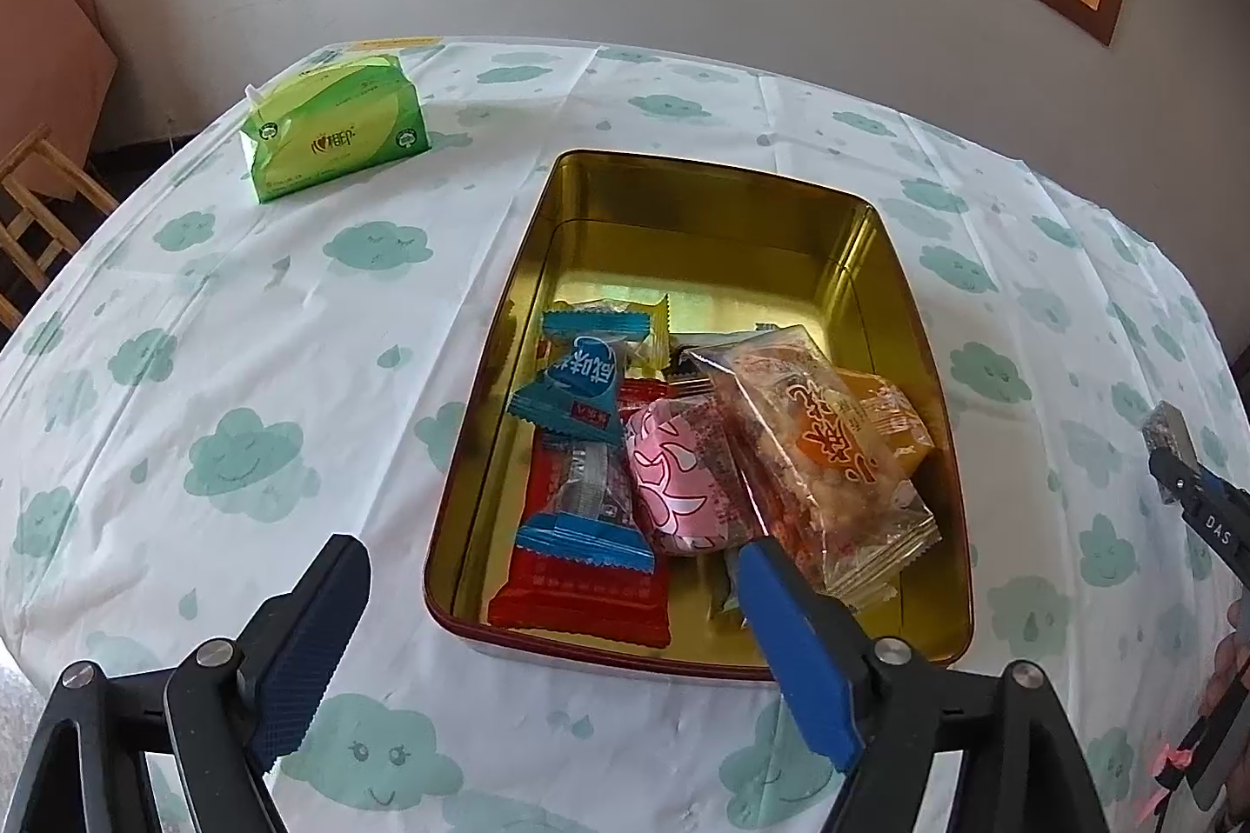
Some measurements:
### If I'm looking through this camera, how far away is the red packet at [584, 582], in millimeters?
174 millimeters.

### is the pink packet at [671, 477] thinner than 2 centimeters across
No.

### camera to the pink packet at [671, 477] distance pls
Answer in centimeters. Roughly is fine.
16 centimeters.

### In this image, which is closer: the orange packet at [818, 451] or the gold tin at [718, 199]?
The orange packet.

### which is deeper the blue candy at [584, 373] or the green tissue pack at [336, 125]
The green tissue pack.

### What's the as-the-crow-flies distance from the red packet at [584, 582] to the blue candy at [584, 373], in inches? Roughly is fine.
3 inches.

